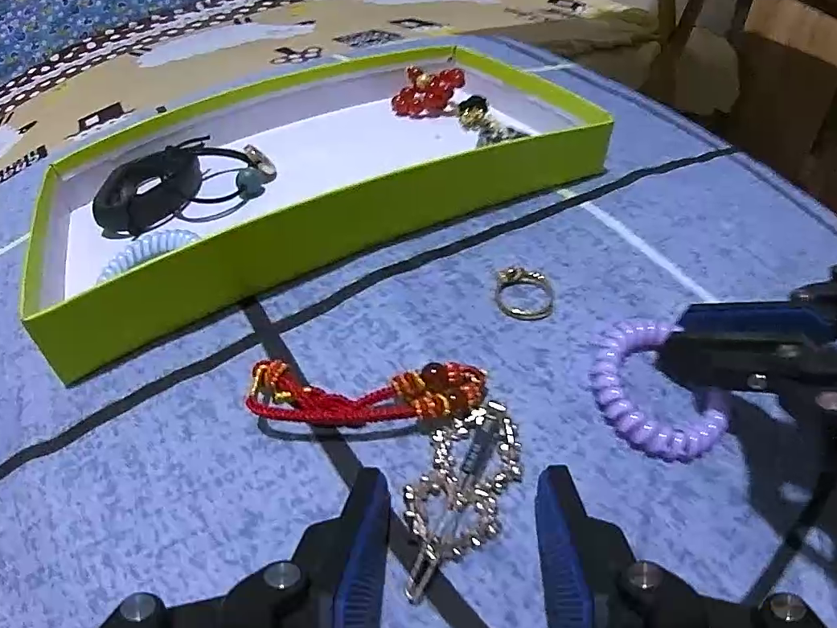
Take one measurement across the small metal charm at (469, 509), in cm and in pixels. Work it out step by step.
True size ≈ 2.5 cm
Edge pixels: (416, 482), (501, 526)
Apparent size = √((501 − 416)² + (526 − 482)²) = 96 px
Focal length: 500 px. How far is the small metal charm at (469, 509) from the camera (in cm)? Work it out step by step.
Depth = focal length × true size / apparent size = 500 × 2.5 / 96 = 13.0 cm
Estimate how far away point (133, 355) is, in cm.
15.1
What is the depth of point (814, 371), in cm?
10.7
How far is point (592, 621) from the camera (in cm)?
6.8
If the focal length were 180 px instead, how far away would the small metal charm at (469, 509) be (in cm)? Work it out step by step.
Depth = focal length × true size / apparent size = 180 × 2.5 / 96 = 4.7 cm
